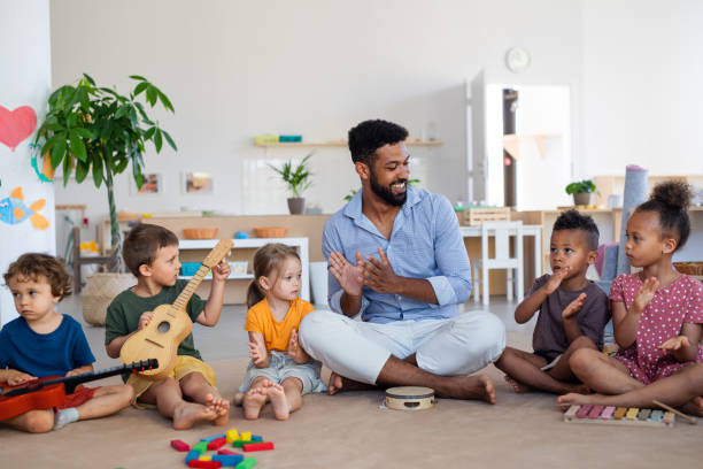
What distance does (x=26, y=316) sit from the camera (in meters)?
2.17

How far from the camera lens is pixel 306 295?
5.26 meters

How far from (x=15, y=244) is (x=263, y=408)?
87.7 inches

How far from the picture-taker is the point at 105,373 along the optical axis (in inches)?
79.7

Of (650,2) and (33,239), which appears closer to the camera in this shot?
(33,239)

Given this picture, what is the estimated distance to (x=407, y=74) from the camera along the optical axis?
8453 millimetres

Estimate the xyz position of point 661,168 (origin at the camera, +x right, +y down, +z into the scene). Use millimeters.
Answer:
(3848, -821, 8602)

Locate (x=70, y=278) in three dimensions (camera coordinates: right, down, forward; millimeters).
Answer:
(-955, 150, 2354)

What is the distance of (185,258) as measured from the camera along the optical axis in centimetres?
564

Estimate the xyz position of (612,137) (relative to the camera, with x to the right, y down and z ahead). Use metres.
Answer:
(3.23, -1.20, 8.55)

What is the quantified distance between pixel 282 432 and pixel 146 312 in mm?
633

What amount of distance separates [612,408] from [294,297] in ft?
3.49

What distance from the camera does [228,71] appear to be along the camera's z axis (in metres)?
8.23

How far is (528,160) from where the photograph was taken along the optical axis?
28.9 ft

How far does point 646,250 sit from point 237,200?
21.4ft

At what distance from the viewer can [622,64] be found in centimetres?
865

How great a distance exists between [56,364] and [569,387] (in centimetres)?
165

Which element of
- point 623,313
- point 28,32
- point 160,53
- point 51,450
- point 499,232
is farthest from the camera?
point 160,53

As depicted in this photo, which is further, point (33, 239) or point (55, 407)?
point (33, 239)

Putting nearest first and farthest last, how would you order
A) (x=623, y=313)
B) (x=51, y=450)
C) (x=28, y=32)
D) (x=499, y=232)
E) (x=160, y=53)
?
(x=51, y=450)
(x=623, y=313)
(x=28, y=32)
(x=499, y=232)
(x=160, y=53)

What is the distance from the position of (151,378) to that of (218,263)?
1.40 ft

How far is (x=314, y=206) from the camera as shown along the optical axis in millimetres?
6578
